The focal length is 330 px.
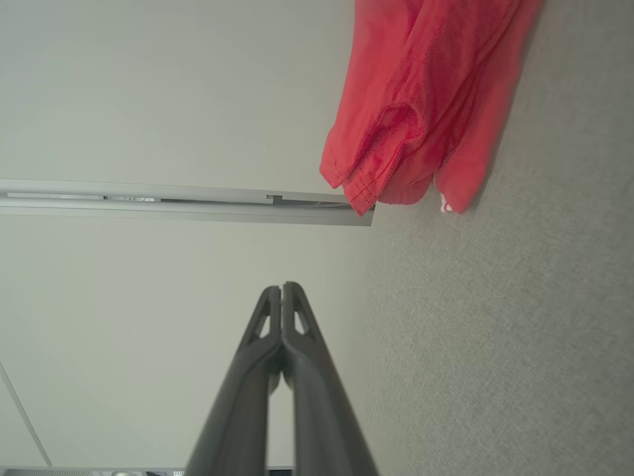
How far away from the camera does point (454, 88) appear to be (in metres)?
0.218

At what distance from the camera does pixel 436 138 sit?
0.239 m

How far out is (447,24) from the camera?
0.212m

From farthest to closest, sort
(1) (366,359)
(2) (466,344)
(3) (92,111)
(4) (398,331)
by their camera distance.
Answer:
(3) (92,111)
(1) (366,359)
(4) (398,331)
(2) (466,344)

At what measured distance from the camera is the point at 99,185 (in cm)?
66.6

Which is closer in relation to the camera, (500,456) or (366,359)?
(500,456)

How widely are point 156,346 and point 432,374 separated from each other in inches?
30.51

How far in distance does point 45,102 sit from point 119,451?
99.3cm

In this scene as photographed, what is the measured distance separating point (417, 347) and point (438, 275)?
0.069m

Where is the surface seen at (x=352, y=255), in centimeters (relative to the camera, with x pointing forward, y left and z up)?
(79.5, -8.4, -4.3)

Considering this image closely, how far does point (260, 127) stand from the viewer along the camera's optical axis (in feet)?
2.218

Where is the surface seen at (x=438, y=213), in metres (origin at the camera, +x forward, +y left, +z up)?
(0.283, -0.098, 0.020)

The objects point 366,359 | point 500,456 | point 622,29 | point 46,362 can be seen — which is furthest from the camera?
point 46,362

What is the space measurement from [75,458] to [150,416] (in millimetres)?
327

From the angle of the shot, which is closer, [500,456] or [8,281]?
[500,456]

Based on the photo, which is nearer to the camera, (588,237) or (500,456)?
(588,237)

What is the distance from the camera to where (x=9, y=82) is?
22.82 inches

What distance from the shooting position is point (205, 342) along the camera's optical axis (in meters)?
0.821

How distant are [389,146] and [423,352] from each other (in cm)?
16.7

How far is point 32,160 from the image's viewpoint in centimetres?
63.0

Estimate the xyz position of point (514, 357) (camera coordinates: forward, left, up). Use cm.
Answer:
(18.4, -10.7, -6.6)

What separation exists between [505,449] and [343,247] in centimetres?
61.4

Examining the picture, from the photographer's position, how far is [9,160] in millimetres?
623
